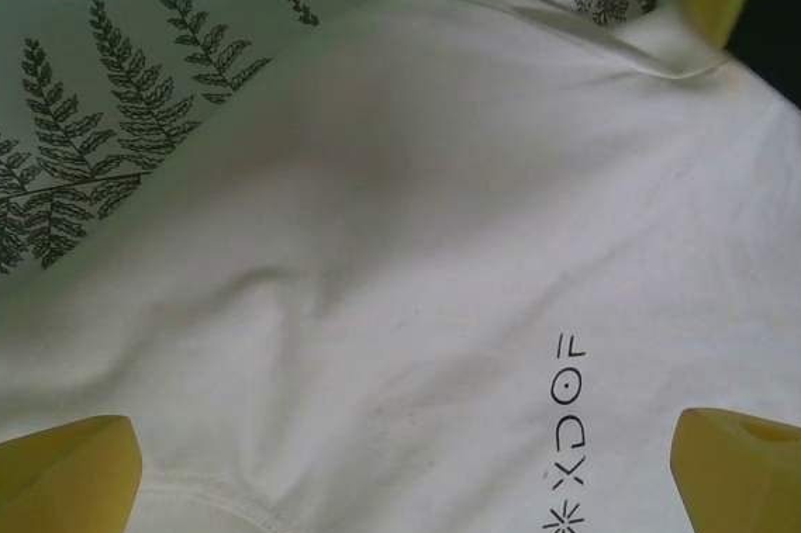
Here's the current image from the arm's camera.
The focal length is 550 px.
the fabric at [103, 21] left-right relation to gripper: left
fingertips → the t-shirt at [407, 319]: 7 centimeters
Wrist-cam up/down from the tool axis toward the fabric at [103, 21]: up
